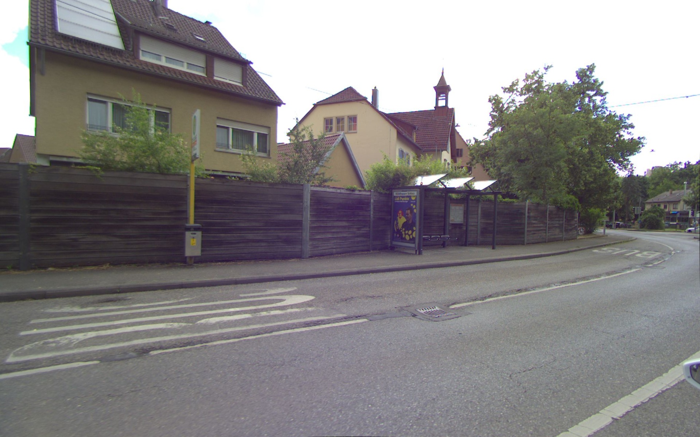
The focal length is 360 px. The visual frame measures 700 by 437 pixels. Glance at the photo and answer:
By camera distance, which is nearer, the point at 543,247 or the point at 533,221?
the point at 543,247

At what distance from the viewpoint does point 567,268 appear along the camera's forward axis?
1094cm

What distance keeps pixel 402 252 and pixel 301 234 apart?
139 inches

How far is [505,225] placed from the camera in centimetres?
1736

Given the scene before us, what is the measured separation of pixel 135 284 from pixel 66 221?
2.61 m

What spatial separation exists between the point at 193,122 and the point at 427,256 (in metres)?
7.35

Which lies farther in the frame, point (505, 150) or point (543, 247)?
point (505, 150)

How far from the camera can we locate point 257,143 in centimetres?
1878

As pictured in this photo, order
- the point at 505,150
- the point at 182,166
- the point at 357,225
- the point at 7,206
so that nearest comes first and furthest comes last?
the point at 7,206 < the point at 182,166 < the point at 357,225 < the point at 505,150

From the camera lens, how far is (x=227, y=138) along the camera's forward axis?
17.4 meters

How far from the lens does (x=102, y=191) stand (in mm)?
7778

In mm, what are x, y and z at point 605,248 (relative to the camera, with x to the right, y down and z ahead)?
(12024, 1272, 17058)

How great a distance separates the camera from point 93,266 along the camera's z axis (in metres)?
7.57

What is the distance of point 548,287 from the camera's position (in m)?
8.12

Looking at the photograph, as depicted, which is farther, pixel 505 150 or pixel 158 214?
pixel 505 150

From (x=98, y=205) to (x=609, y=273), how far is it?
43.7 feet

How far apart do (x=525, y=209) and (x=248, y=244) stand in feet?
46.9

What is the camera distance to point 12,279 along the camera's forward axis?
245 inches

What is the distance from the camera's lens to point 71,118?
13336mm

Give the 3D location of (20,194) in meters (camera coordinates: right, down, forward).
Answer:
(-6.58, -0.51, 7.11)

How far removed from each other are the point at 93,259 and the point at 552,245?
56.0 feet

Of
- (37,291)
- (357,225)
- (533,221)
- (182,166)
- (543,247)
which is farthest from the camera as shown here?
(533,221)

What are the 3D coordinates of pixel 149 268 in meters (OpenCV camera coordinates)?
(-4.34, 0.96, 7.66)
